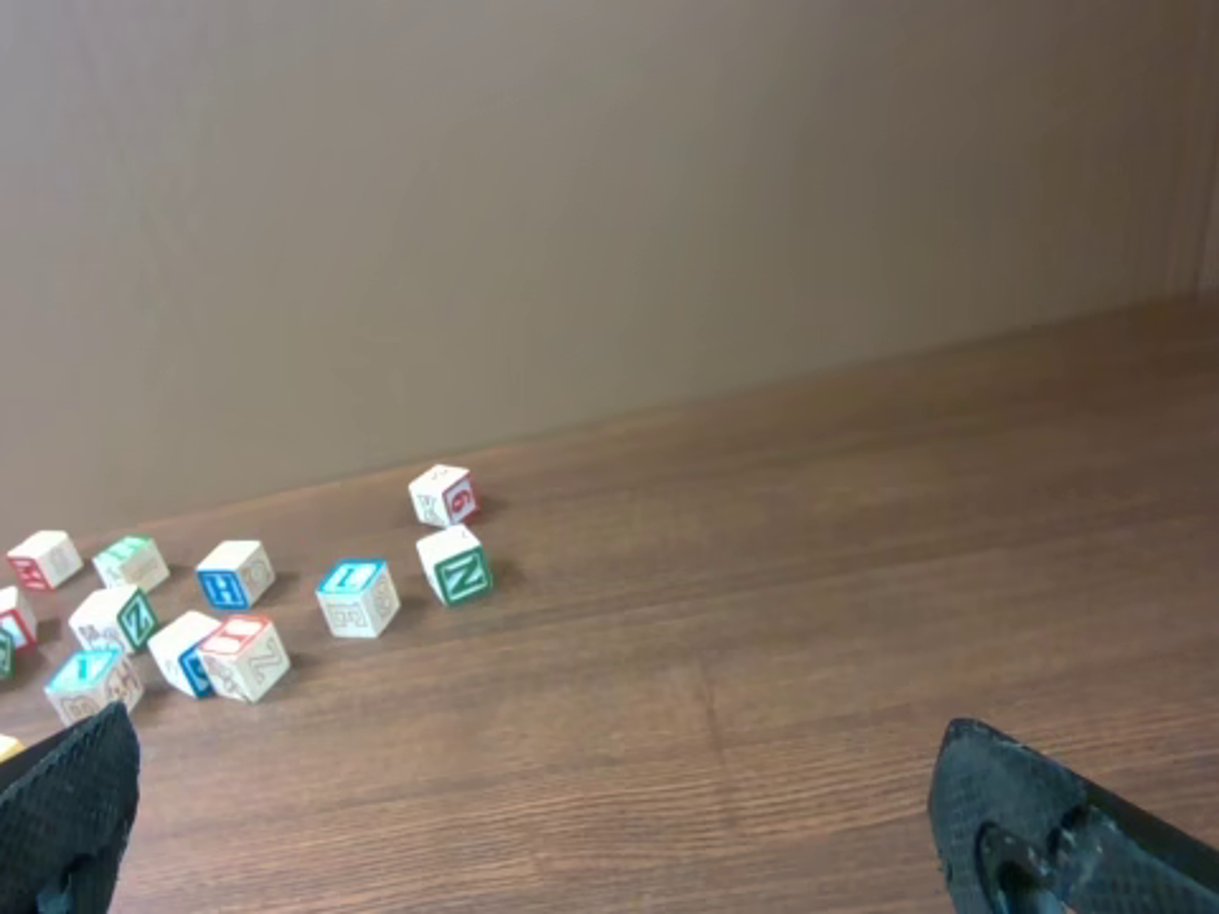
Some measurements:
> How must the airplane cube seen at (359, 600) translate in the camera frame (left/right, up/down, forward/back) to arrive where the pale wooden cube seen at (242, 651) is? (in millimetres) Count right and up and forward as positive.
(-53, -21, -25)
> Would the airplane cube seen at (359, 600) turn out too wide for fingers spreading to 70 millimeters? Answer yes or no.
no
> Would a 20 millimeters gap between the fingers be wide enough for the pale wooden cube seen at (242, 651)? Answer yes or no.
no
